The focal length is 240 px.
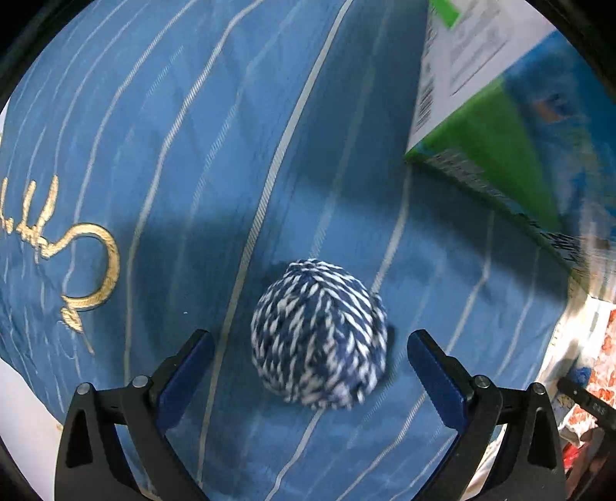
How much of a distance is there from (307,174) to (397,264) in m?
0.06

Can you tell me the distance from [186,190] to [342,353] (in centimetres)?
9.8

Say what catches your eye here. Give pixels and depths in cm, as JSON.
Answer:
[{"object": "blue striped cushion", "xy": [200, 154], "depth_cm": 9.7}]

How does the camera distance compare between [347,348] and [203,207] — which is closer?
[347,348]

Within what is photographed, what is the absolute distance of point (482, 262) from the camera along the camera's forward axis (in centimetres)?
11.0

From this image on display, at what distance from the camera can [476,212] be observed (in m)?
0.11

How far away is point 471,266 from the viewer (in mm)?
110

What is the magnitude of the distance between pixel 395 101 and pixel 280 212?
0.283 ft

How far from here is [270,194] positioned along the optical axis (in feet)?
0.33

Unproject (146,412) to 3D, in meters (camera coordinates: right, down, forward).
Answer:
(-0.047, 0.044, 0.046)

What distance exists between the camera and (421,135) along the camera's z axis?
0.09 m

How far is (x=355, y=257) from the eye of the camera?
107 millimetres

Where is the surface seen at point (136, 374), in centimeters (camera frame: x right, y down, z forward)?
(-10.9, 7.2, 10.7)

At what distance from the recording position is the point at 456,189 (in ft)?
0.34

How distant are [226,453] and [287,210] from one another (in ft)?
0.53

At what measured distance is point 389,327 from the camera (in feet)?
0.37

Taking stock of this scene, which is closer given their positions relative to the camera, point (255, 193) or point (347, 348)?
point (347, 348)
